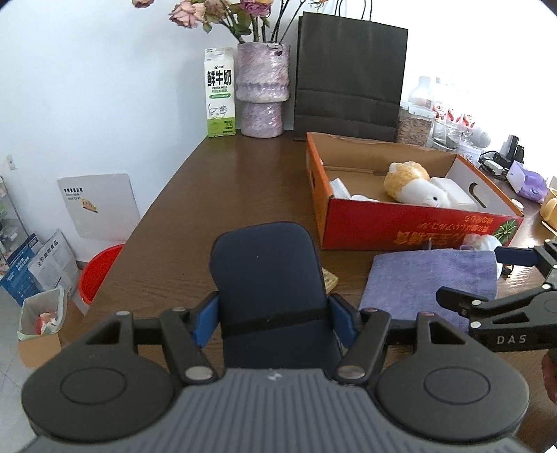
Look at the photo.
> Please compare the spot at pixel column 127, row 308 and the spot at pixel column 282, row 224 and say which is nearer to the camera.
The spot at pixel column 282, row 224.
> What's the z-distance of the spot at pixel column 468, row 236 from the camera?
Approximately 26.8 cm.
> how far away is the spot at pixel column 319, row 363 from the camera in this shot
Approximately 12.4 cm.
> what depth is the spot at pixel column 173, row 108 at
Approximately 67.0 cm.
> How far is the spot at pixel column 216, row 266 from where the picture was taken?
Approximately 15.1 cm.
> How distant is the spot at pixel column 173, row 108 from the spot at pixel column 216, row 266?
Approximately 70.2 cm.
